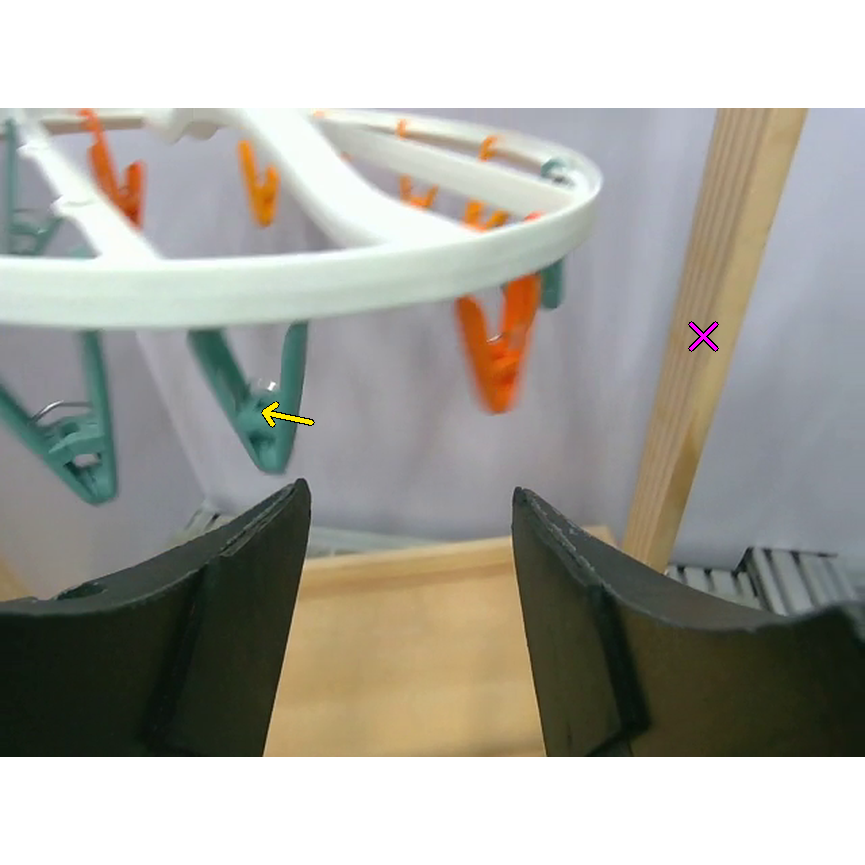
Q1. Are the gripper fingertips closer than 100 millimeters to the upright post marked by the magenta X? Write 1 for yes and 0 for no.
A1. 0

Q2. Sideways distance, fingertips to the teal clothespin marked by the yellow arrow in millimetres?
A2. The left/right displacement of the teal clothespin marked by the yellow arrow relative to the tool tip is 47 millimeters left.

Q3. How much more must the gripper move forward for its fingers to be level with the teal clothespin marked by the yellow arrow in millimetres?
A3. In the pointing direction, the distance still to close between the jaws and the teal clothespin marked by the yellow arrow is 29 millimeters.

